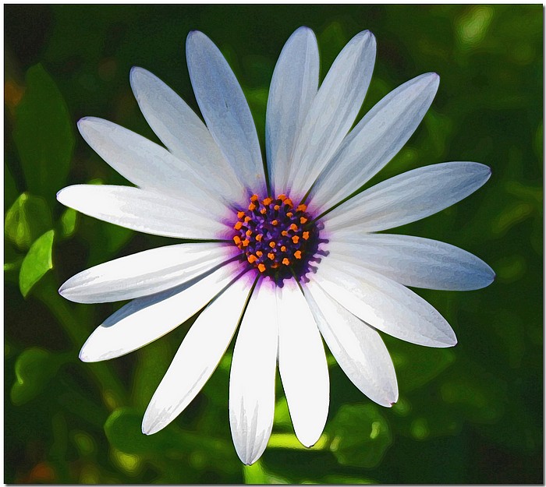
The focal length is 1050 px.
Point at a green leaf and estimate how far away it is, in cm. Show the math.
Pixel: (43, 134)
Edge pixels: (38, 64), (47, 199)
Apparent span = √((47 − 38)² + (199 − 64)²) = 135 px
Physical span ≈ 2.2 cm
Distance from the camera = focal length × physical span / apparent span = 1050 × 2.2 / 135 = 17.1 cm
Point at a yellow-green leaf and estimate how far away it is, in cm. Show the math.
Pixel: (36, 262)
Edge pixels: (22, 294), (51, 230)
Apparent span = √((51 − 22)² + (294 − 230)²) = 70 px
Physical span ≈ 1.0 cm
Distance from the camera = focal length × physical span / apparent span = 1050 × 1.0 / 70 = 15.0 cm
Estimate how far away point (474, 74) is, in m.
0.192
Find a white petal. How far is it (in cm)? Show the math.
Pixel: (254, 375)
Edge pixels: (246, 464), (264, 280)
Apparent span = √((264 − 246)² + (464 − 280)²) = 185 px
Physical span ≈ 2.7 cm
Distance from the camera = focal length × physical span / apparent span = 1050 × 2.7 / 185 = 15.3 cm
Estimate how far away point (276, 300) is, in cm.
15.9
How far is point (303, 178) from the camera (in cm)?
15.9
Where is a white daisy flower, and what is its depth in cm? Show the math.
Pixel: (273, 236)
Edge pixels: (145, 432), (426, 74)
Apparent span = √((426 − 145)² + (432 − 74)²) = 455 px
Physical span ≈ 6.6 cm
Distance from the camera = focal length × physical span / apparent span = 1050 × 6.6 / 455 = 15.2 cm
